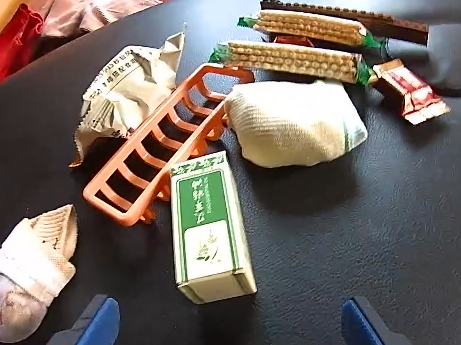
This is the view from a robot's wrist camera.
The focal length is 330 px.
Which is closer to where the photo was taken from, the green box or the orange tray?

The green box.

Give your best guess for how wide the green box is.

Around 1.3 inches.

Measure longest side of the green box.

Around 2.9 inches.

